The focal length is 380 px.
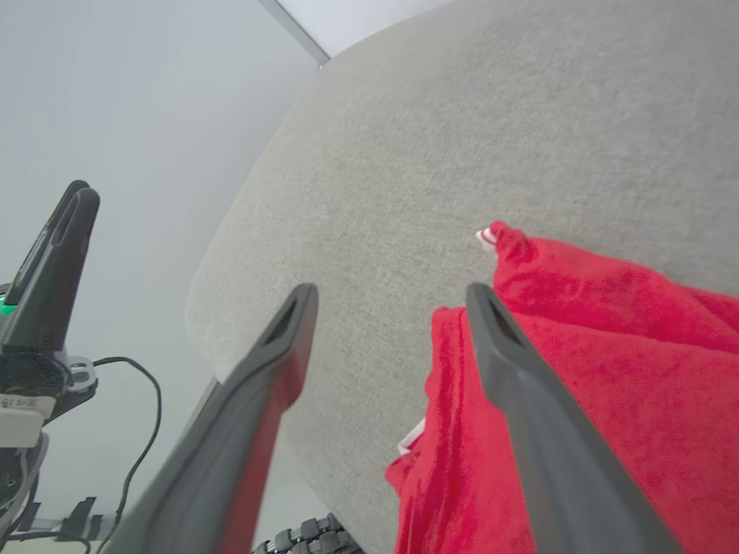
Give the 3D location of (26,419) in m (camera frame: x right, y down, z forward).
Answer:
(-0.176, 0.073, 0.193)

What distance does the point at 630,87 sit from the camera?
211 mm

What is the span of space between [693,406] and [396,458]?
0.14 metres

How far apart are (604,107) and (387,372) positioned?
0.21 meters

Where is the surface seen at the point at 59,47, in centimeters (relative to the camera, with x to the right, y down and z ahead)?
(-57.3, -42.4, 67.8)

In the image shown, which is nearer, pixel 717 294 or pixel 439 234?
pixel 717 294

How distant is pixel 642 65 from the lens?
0.699 feet

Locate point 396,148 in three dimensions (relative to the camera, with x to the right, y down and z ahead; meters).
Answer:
(0.023, -0.116, 0.332)

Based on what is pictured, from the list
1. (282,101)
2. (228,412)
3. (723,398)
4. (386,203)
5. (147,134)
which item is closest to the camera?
(228,412)

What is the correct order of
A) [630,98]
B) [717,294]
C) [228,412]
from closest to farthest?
[228,412]
[717,294]
[630,98]

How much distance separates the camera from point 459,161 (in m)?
0.27

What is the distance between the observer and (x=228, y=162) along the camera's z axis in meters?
0.90

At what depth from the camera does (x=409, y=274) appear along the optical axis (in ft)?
0.85

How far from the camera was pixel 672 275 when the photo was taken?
0.518ft

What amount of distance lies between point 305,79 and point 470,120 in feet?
2.70

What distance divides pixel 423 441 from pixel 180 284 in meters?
0.84

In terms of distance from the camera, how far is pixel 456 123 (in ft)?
0.98

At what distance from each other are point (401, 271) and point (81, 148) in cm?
79.3

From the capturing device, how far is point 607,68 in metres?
0.23

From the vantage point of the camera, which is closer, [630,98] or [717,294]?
[717,294]

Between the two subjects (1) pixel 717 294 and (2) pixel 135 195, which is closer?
(1) pixel 717 294

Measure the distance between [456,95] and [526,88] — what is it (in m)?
0.07

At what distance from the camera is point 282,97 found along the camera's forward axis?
94.5 centimetres
